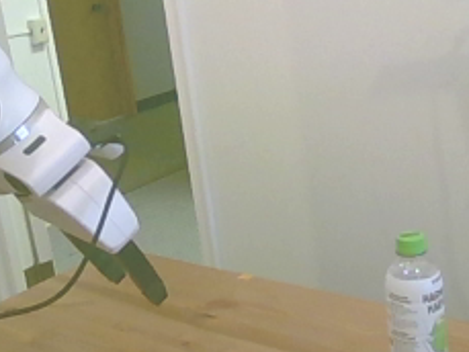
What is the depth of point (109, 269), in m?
0.84
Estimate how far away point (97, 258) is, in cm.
83.4
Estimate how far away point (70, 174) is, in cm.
67.8
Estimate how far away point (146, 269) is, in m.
0.76
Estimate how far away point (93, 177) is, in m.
0.68
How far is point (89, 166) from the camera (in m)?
0.68
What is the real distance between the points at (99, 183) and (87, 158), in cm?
2.5
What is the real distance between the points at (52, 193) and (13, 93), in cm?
9.5
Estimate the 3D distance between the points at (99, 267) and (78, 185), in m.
0.19
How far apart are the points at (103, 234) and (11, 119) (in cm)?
12.4
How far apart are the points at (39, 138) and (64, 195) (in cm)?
5.9
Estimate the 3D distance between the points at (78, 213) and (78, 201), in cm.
1.0
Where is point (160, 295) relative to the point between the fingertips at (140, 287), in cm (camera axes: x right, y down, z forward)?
2.5, 0.1, -4.1
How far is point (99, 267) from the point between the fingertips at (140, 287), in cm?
5.1
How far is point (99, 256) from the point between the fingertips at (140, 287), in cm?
5.5
